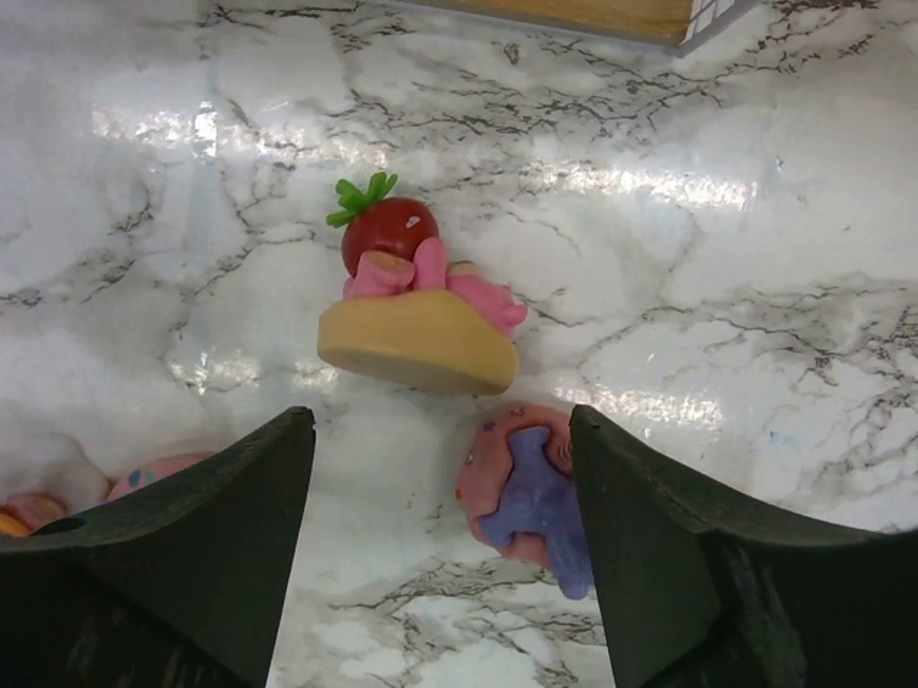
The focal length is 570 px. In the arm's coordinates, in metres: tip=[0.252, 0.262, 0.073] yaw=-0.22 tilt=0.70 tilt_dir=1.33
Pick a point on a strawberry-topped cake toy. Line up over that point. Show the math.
Strawberry-topped cake toy: at (419, 321)
Spot straight below the gripper: (441, 397)
Offset right in the image ≈ -0.006 m
Offset up in the image ≈ 0.025 m
Image right, in the arm's axes = (cos(yaw), sin(yaw)) = (cos(-0.22), sin(-0.22)) = (0.976, -0.218)
Image up, in the arm's axes = (-sin(yaw), cos(yaw)) = (0.218, 0.976)
Move = offset right * image right + offset up * image up = -0.006 * (0.976, -0.218) + 0.025 * (0.218, 0.976) = (0.000, 0.026) m
New position = tip + move = (0.252, 0.262) + (0.000, 0.026) = (0.252, 0.288) m
Distance to move = sqrt(0.000^2 + 0.026^2) = 0.026 m
Lined up before the move (within 0.02 m)? 0.026 >= 0.02, so no
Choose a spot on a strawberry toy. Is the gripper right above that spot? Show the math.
Strawberry toy: at (390, 225)
Spot straight below the gripper: (441, 397)
Offset right in the image ≈ -0.014 m
Offset up in the image ≈ 0.051 m
Image right, in the arm's axes = (cos(yaw), sin(yaw)) = (cos(-0.22), sin(-0.22)) = (0.976, -0.218)
Image up, in the arm's axes = (-sin(yaw), cos(yaw)) = (0.218, 0.976)
Move = offset right * image right + offset up * image up = -0.014 * (0.976, -0.218) + 0.051 * (0.218, 0.976) = (-0.003, 0.053) m
New position = tip + move = (0.252, 0.262) + (-0.003, 0.053) = (0.249, 0.315) m
Distance to move = sqrt((-0.003)^2 + 0.053^2) = 0.053 m
Lined up (within 0.02 m)? 0.053 >= 0.02, so no
